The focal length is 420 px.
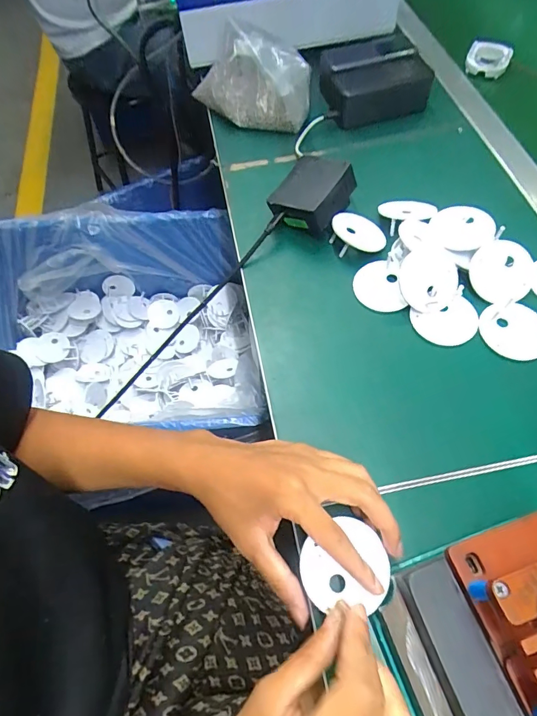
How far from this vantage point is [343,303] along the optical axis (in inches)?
16.98

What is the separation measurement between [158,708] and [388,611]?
243 millimetres

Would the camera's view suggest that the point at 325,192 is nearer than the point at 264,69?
Yes

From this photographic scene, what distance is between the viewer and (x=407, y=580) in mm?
260

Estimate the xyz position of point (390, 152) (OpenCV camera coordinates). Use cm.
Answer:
(15.6, -26.4, 54.2)

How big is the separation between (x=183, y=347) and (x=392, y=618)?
66.1 cm

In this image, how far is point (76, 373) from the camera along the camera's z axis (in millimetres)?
818

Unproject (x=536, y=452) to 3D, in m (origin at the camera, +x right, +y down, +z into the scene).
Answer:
(0.221, 0.077, 0.348)

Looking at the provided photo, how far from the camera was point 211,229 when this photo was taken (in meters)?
0.730

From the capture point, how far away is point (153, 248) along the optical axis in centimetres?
74.9

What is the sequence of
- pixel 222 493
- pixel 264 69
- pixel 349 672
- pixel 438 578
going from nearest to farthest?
1. pixel 349 672
2. pixel 438 578
3. pixel 222 493
4. pixel 264 69

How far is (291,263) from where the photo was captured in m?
0.467

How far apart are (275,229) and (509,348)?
269 mm

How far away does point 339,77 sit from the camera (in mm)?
526

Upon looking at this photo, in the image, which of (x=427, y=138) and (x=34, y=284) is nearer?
(x=427, y=138)

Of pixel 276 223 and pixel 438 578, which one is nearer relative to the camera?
pixel 438 578

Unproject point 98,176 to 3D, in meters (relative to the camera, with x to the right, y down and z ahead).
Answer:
(-0.567, -0.604, 1.408)

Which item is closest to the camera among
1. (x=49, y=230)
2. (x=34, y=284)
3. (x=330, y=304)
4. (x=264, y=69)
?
(x=330, y=304)

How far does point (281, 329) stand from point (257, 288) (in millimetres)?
59

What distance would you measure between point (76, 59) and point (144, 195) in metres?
0.289

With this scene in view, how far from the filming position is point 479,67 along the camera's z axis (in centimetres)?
60.0

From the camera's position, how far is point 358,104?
1.776 ft

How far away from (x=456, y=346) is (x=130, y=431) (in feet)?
1.015
